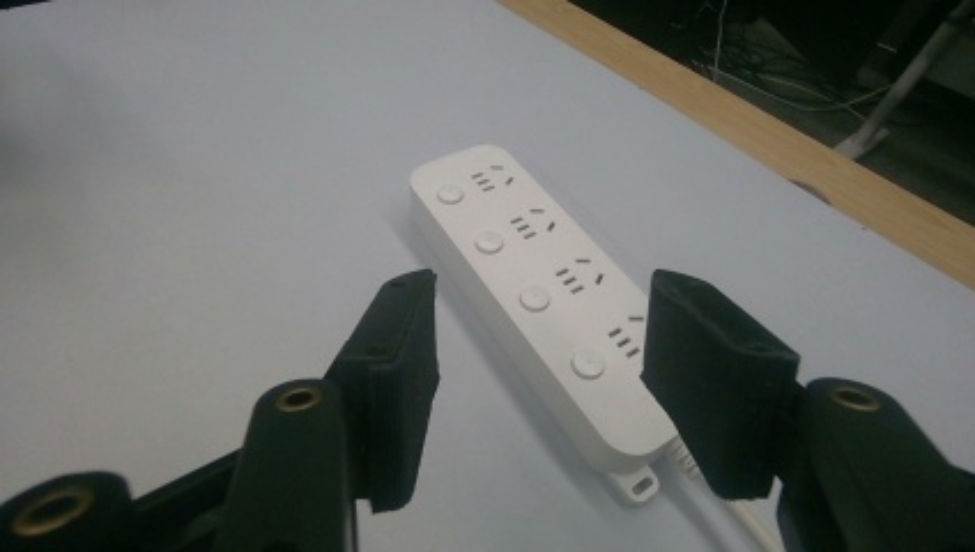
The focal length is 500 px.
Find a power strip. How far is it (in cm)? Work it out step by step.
Pixel: (557, 300)
Edges: (509, 351), (618, 269)
Size in pixels = sqrt((618 - 509)^2 + (351 - 269)^2) = 136 px
Actual size: about 7.0 cm
Depth = focal length * actual size / size in pixels = 500 * 7.0 / 136 = 25.7 cm
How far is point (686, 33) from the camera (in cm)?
178.9
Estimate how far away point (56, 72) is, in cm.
38.1
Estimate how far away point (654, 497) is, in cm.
22.2
